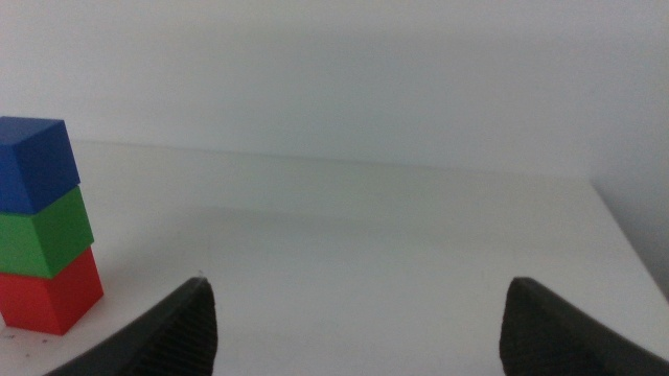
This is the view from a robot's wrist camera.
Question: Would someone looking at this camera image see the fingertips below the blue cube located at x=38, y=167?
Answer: Yes.

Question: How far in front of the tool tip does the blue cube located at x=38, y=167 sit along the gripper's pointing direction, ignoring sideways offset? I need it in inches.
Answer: Something like 8.0 in.

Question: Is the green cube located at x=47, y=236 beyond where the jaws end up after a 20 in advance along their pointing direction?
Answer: No.

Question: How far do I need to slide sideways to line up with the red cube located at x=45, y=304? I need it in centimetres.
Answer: Looks like 21.9 cm to the left.

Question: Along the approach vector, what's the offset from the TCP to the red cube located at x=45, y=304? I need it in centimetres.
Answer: Roughly 19.6 cm.

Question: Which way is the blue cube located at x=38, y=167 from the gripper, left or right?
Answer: Pretty sure it's left.

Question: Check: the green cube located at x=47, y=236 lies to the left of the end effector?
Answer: Yes.

